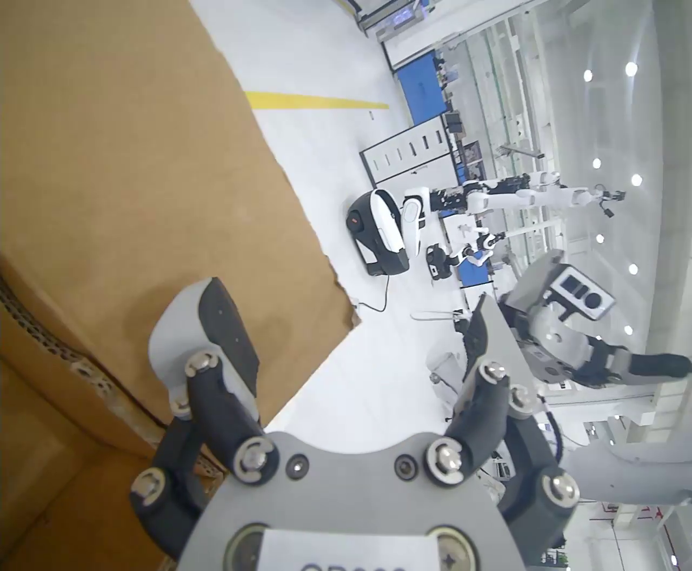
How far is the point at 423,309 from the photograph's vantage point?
352.6 cm

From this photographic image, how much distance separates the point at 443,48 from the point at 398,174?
517.5 centimetres

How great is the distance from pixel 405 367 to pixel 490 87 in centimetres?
688.3

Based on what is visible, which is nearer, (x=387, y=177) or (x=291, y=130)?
(x=291, y=130)

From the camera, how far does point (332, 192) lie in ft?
6.698

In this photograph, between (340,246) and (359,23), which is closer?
(340,246)

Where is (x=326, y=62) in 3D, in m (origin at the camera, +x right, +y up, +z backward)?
(-0.279, 2.272, -2.530)

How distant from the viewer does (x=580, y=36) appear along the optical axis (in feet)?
14.304

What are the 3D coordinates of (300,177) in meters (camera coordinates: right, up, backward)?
(-0.349, 0.720, -1.697)

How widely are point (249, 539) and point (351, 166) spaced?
106.55 inches

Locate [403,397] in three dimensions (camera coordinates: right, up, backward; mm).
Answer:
(452, -1009, -2321)

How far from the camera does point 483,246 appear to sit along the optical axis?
486.1 cm

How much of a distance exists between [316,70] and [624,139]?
6.038 metres

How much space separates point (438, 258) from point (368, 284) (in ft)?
9.021

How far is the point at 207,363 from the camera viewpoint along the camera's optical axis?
7.7 cm

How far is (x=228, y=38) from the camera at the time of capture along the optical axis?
135.0cm

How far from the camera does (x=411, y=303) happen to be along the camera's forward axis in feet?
10.297

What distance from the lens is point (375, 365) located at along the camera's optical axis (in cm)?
200.0

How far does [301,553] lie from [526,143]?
26.514 ft

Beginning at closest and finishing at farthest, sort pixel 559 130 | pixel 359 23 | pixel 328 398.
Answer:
pixel 328 398
pixel 359 23
pixel 559 130

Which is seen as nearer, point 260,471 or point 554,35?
point 260,471

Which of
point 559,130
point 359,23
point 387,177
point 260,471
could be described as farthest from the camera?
point 559,130

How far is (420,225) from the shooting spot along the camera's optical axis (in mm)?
2085
